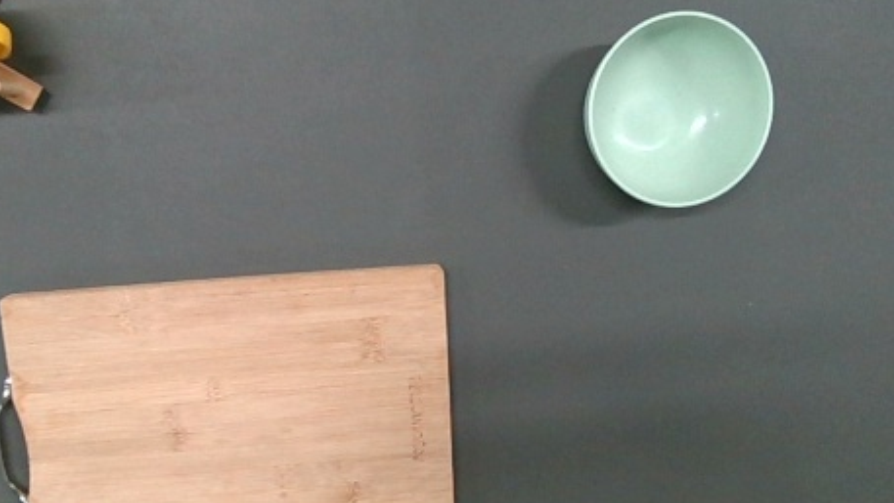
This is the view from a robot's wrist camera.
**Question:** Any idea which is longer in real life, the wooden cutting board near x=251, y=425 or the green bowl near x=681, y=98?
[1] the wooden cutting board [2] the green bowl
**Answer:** [1] the wooden cutting board

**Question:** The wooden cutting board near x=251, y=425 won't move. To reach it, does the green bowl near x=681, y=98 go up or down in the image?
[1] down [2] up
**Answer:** [1] down

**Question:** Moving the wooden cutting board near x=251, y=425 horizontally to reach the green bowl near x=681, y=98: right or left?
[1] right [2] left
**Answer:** [1] right

